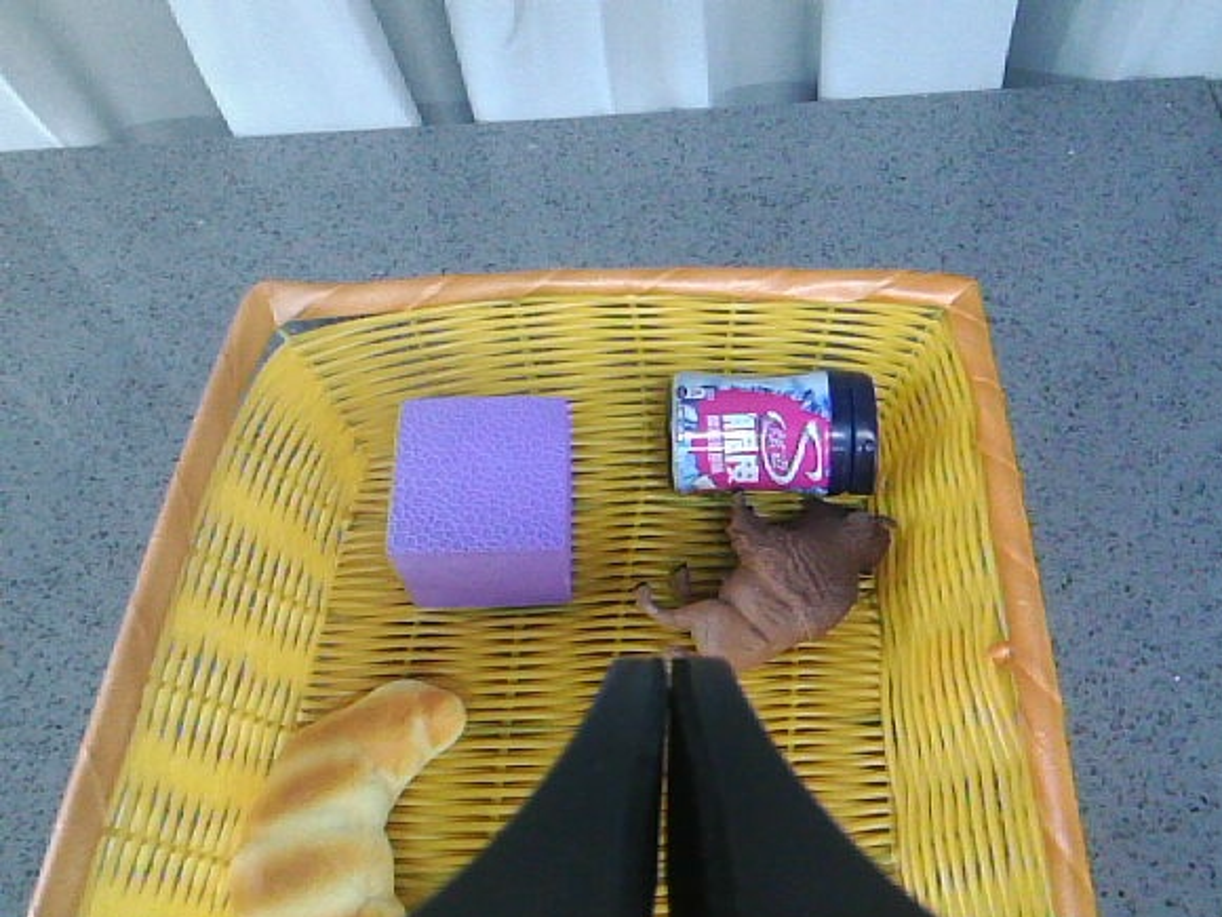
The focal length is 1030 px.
- To put the croissant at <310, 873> where the brown toy animal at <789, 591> is, should it go right or left in the photo?
- right
- To end up at the purple block at <479, 511>, should the yellow basket at <919, 717> be nudged left or right?
- left
- To get the purple block at <479, 511> over to the small jar, would it have to go right or left in the image?
- right
